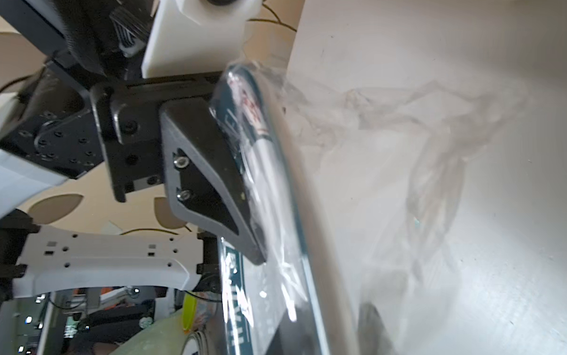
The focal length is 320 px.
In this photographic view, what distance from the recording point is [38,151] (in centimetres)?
26.3

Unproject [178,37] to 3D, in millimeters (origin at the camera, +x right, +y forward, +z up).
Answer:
(-51, 160, 65)

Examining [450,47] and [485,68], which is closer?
[485,68]

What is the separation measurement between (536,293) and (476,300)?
0.046 metres

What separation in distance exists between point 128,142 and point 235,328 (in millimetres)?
113

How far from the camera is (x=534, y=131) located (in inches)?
8.08

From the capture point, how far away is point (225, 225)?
17.5 cm

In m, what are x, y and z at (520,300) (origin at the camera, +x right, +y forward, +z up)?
(0.167, 0.212, -0.080)

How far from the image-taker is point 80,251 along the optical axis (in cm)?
45.2

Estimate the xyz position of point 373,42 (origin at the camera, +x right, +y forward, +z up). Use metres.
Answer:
(0.117, 0.380, 0.161)

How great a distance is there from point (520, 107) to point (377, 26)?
0.713ft

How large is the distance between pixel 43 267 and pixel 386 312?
0.398 meters

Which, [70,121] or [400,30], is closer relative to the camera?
[70,121]

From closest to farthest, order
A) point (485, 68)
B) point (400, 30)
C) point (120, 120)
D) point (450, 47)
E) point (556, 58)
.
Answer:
1. point (120, 120)
2. point (556, 58)
3. point (485, 68)
4. point (450, 47)
5. point (400, 30)

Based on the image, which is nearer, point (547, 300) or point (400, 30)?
point (547, 300)

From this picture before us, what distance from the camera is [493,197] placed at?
9.10 inches

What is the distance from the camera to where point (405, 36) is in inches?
12.94

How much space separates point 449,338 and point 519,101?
0.187 metres

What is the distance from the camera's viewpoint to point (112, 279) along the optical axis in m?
0.474

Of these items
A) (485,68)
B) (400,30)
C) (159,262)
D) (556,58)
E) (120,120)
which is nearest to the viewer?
(120,120)

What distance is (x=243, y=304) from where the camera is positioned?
192mm

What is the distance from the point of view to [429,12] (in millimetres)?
298

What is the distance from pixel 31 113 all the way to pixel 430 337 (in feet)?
1.172
